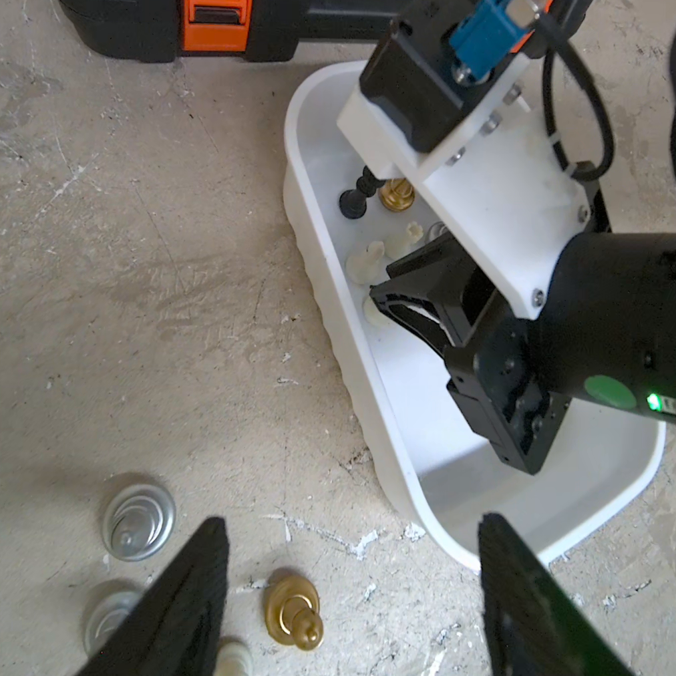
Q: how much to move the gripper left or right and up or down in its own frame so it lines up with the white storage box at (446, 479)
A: 4.9 cm to the right, then 11.9 cm down
